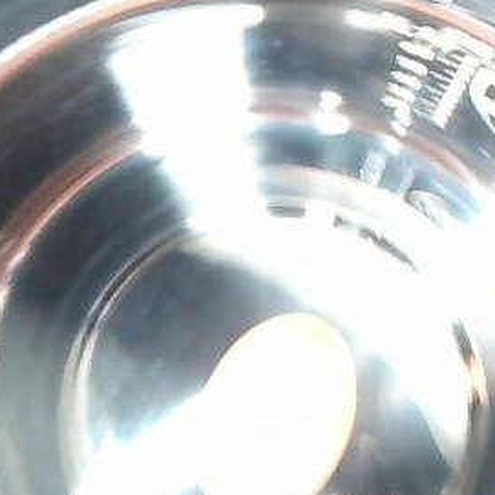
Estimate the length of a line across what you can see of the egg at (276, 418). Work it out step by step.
True span ≈ 5.3 cm
Edge pixels: (198, 418), (355, 418)
Apparent span = 355 - 198 = 157 px
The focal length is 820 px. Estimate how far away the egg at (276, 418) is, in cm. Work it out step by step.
Distance = focal length · true span / apparent span = 820 · 5.3 / 157 = 27.7 cm
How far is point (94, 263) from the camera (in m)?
0.269
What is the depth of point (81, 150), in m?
0.236
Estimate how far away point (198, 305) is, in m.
0.281
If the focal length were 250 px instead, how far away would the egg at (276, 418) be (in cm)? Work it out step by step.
Distance = focal length · true span / apparent span = 250 · 5.3 / 157 = 8.4 cm
